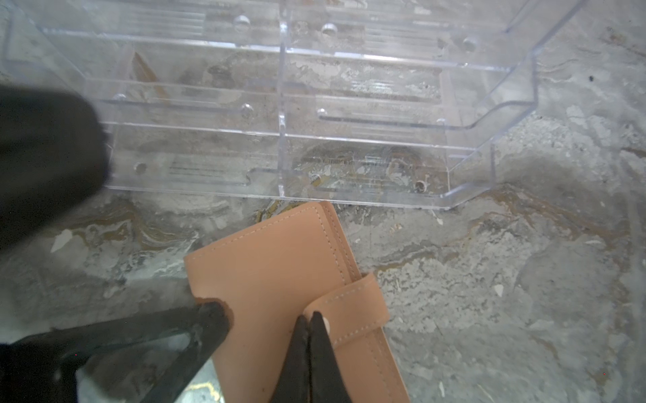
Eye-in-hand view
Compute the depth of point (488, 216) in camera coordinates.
roughly 13.6cm

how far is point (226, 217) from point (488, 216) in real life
roughly 15.6cm

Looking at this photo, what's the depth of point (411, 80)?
roughly 15.0cm

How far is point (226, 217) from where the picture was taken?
roughly 12.8cm

